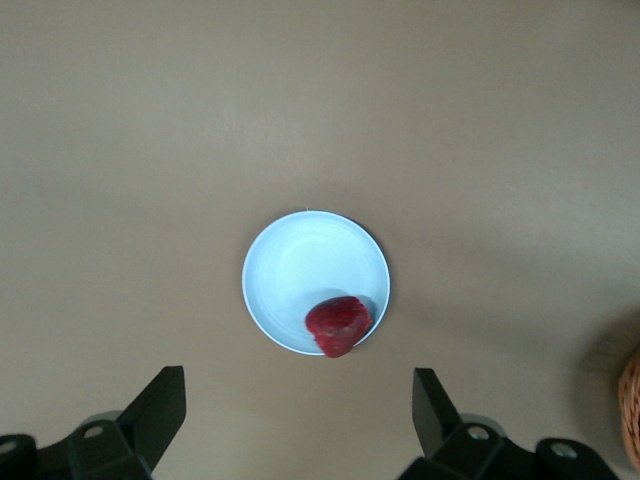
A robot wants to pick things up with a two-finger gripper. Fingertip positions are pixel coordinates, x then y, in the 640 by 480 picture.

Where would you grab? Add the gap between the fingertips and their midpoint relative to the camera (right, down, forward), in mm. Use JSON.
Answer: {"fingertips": [[319, 296], [353, 355]], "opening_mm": 90, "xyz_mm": [17, 106, 500]}

